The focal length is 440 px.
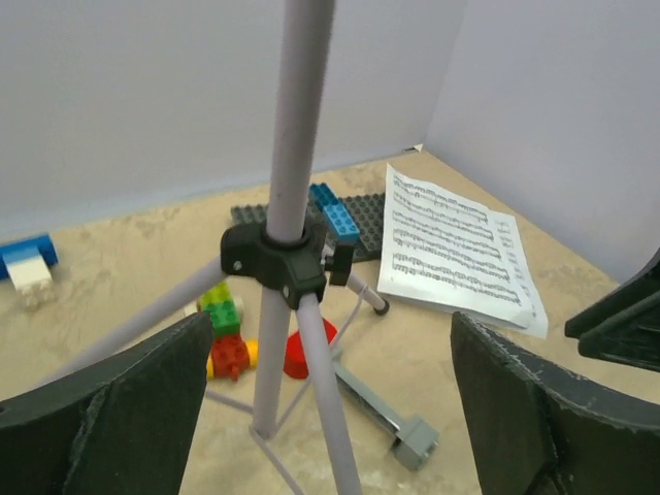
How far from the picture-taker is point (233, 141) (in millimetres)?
688

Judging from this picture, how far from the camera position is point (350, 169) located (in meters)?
0.821

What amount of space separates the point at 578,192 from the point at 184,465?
76.5cm

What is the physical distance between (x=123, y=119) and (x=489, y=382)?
59.3 centimetres

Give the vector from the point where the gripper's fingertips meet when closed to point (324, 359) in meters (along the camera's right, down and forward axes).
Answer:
(-0.003, 0.033, 0.086)

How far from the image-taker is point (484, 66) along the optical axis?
80.2cm

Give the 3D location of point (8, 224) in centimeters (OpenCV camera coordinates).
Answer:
(-39.9, -2.9, 56.9)

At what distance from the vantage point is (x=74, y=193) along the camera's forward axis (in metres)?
0.597

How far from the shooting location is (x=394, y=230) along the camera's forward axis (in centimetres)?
62.4

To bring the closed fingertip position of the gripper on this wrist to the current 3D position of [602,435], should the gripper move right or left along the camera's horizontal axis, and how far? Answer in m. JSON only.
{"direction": "right", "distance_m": 0.038}

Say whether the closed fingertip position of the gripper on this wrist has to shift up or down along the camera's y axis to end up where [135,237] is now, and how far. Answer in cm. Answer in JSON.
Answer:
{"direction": "up", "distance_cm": 3.8}

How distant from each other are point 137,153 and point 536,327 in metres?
0.585

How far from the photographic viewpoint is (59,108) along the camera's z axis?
53.2 cm

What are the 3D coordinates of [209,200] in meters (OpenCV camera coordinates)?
(-0.179, -0.070, 0.677)

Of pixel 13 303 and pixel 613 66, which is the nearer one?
pixel 13 303

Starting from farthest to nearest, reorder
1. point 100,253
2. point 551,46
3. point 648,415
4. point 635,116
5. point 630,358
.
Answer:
point 551,46 → point 635,116 → point 100,253 → point 630,358 → point 648,415

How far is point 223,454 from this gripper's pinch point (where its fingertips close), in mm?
304

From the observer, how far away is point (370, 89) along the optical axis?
2.577 ft

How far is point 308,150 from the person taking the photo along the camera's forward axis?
0.664 ft

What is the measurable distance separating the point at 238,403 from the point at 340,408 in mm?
225

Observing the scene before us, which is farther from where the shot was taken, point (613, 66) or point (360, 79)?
point (360, 79)

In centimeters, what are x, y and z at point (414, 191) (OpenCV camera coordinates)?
(14.1, -9.4, 73.6)

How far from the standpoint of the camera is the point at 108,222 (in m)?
0.604

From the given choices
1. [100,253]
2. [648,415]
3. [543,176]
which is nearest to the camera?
[648,415]

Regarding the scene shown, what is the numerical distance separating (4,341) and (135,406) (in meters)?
0.446

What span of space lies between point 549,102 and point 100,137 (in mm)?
681

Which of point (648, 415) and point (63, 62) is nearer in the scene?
point (648, 415)
